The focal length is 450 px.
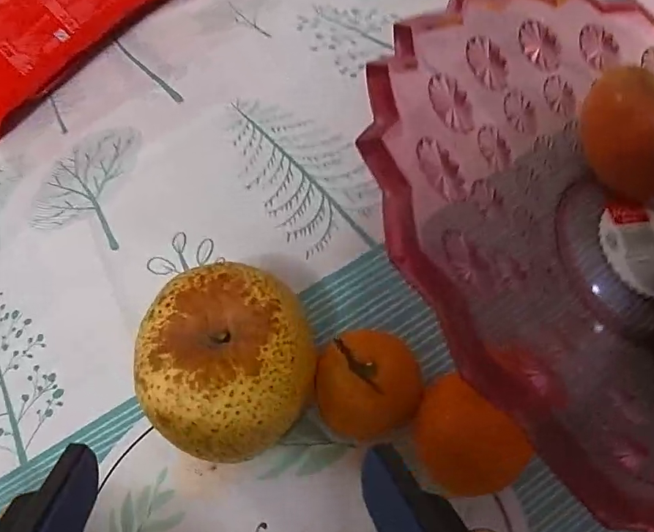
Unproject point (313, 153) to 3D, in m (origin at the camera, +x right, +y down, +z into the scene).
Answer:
(-0.006, -0.063, 0.246)

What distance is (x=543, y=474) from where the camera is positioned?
0.149 metres

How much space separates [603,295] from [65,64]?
0.452 meters

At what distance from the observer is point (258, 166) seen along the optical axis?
9.78 inches

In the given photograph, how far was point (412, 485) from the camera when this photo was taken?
0.092 metres

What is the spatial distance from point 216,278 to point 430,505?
0.099m

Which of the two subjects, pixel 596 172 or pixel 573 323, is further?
pixel 596 172

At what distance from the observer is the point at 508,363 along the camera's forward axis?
113 mm

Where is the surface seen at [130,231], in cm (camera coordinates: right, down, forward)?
(-11.2, -2.2, 24.0)

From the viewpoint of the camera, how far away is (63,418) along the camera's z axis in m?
0.186

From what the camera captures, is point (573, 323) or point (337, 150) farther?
point (337, 150)

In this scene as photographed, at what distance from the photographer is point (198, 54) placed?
12.87 inches

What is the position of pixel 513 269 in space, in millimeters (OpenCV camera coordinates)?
(75, -1, 169)

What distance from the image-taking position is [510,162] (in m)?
0.202

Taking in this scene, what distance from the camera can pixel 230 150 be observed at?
25.9 cm

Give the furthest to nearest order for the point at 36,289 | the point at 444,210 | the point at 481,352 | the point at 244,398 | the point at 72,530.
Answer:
the point at 36,289 → the point at 444,210 → the point at 244,398 → the point at 481,352 → the point at 72,530

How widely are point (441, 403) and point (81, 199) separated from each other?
0.250 meters

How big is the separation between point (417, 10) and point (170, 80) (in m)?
0.203

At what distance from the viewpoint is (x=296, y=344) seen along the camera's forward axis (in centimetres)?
14.4

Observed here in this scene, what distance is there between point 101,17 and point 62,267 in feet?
0.891

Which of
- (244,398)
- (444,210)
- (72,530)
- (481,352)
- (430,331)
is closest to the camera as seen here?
(72,530)

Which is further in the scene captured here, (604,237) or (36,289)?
(36,289)

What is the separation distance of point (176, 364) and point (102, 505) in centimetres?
10.0
